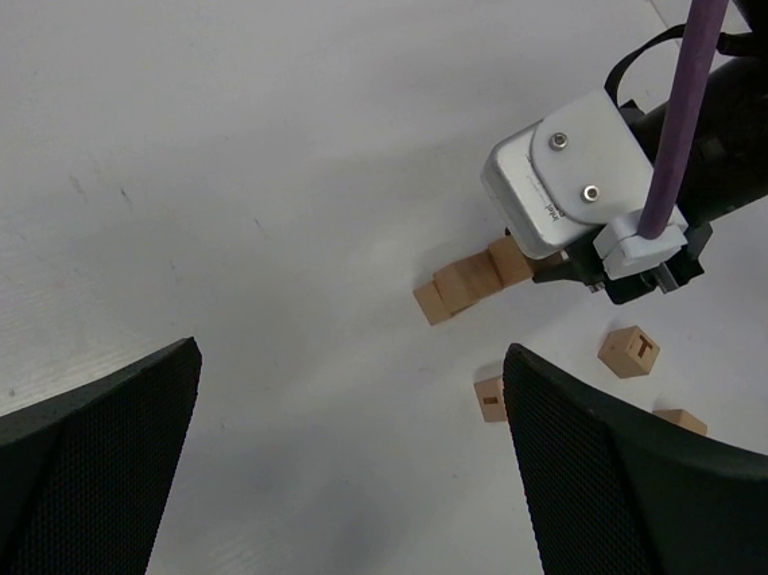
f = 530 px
I need to move sideways to line up with the wood block at (629, 352), and the move is 21.4 centimeters right.
I need to move sideways to line up with the plain cube at (429, 298), and the move is 4.7 centimeters right.
Moving straight along its axis, the tool tip reaches the level of the wood block at (629, 352) after 15.0 centimeters.
In the gripper's forward direction, the gap from the tips to the plain cube at (429, 298) measures 15.5 centimeters.
